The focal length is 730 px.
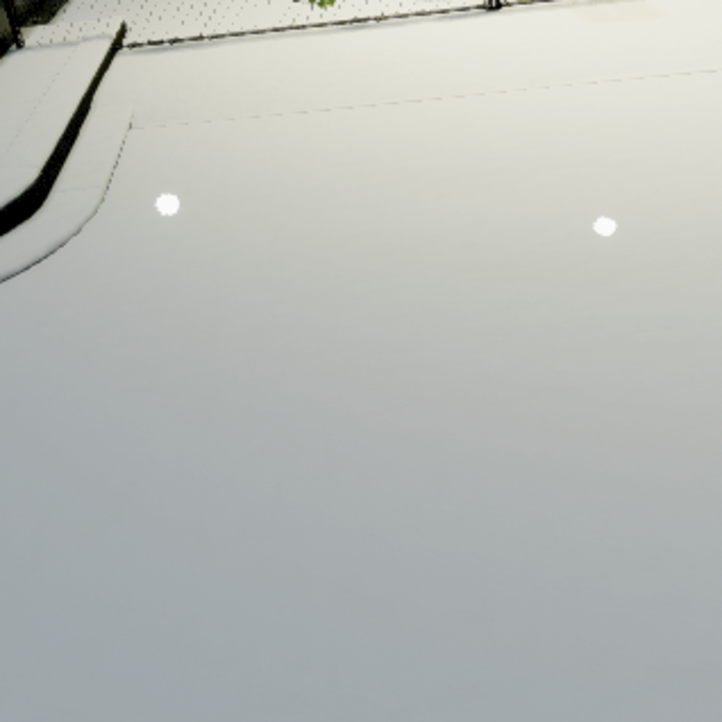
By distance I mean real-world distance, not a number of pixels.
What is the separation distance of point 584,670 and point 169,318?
253 centimetres

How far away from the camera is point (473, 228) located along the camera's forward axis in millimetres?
4513

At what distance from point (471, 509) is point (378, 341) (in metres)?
1.08

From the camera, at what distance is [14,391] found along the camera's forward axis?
11.2 feet

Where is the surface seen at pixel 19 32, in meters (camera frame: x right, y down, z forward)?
(-3.66, -3.51, 7.17)

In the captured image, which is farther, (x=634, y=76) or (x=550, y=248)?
(x=634, y=76)

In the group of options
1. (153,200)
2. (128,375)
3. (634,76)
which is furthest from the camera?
(634,76)

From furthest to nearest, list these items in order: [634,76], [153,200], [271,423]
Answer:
[634,76] → [153,200] → [271,423]

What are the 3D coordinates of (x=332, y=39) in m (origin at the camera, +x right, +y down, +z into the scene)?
(-0.32, -3.36, 7.39)

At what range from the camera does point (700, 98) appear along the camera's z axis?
595 cm

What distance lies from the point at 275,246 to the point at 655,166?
8.56 ft

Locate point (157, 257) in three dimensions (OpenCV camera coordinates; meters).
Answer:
(-1.27, -0.64, 4.33)

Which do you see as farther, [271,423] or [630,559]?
[271,423]

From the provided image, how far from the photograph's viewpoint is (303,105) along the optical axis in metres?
6.28

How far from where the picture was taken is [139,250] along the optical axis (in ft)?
14.4

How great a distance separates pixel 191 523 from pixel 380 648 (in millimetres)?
858

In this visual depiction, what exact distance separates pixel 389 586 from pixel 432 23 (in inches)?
262

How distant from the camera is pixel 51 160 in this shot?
5055 millimetres

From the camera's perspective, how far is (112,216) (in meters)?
4.75

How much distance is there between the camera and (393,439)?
3166mm

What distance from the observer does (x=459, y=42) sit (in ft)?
23.2

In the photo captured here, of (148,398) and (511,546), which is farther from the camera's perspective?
(148,398)

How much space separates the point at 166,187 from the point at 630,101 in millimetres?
3728
